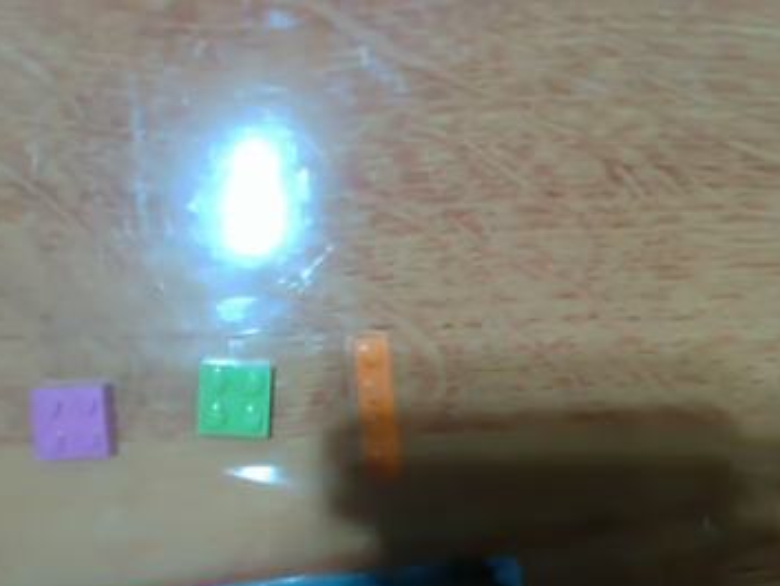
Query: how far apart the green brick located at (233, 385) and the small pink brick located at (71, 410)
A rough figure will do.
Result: Approx. 4 centimeters.
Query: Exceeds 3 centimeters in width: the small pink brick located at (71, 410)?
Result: No.
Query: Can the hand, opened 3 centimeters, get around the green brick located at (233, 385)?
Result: Yes.
